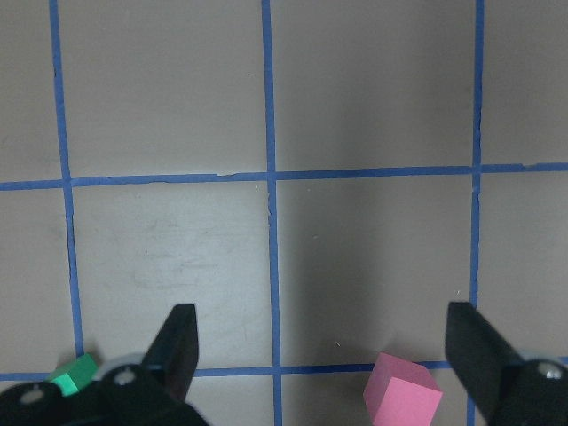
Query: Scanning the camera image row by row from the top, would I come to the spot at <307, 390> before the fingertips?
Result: no
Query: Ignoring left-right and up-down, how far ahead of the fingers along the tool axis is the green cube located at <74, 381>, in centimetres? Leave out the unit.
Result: 25.1
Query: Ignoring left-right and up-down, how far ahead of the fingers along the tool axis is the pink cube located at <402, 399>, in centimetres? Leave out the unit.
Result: 24.8
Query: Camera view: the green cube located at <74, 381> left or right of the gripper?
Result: left
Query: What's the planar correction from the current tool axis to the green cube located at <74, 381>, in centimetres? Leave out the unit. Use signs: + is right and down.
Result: [-25.4, 20.3]
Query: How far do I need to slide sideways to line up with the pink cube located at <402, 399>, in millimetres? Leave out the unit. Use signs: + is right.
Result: 102
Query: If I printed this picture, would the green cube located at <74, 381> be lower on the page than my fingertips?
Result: yes
